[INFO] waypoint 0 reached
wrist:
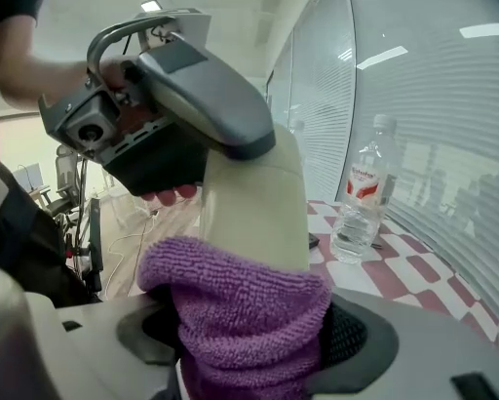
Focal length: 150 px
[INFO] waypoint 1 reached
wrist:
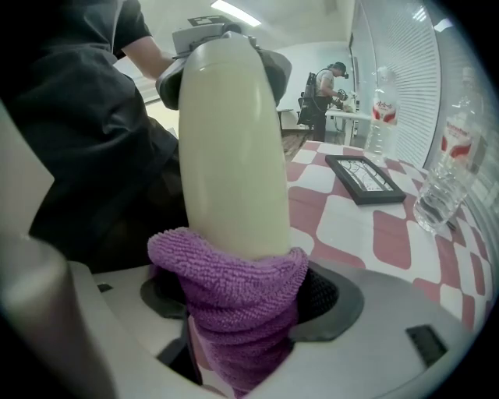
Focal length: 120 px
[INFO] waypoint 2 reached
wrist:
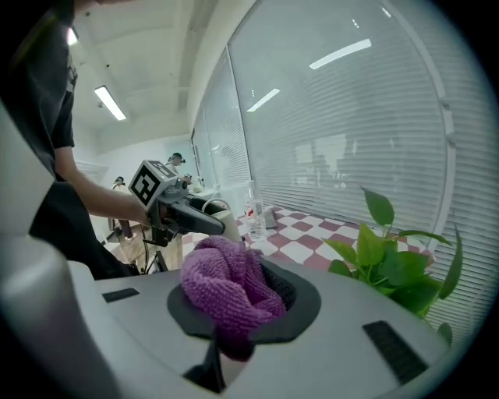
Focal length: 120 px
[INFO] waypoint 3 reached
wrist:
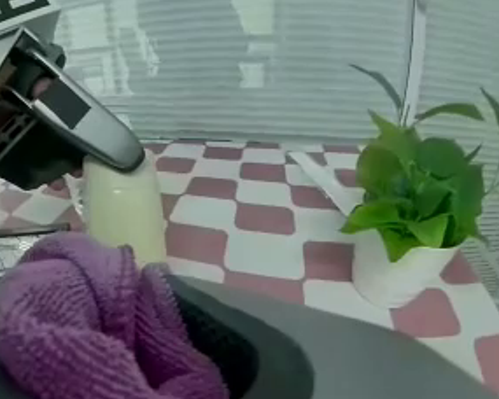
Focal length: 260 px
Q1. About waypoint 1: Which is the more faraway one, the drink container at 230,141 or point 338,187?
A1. Point 338,187 sits farther back.

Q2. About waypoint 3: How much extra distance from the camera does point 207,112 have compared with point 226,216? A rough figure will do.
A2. Looks like 21 cm.

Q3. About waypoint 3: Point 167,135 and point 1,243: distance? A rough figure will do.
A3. That's roughly 47 cm.

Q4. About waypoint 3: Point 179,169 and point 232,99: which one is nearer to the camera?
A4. It looks like point 179,169 is nearer.

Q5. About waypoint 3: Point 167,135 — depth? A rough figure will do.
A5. Around 64 cm.

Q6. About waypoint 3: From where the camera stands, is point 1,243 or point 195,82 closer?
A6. It's point 1,243.

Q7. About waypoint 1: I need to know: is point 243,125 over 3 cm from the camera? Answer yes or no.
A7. yes

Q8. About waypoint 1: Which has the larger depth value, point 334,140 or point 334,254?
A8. Point 334,140 is the more distant one.

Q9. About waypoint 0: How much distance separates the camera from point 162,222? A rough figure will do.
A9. Roughly 178 cm from the viewpoint.

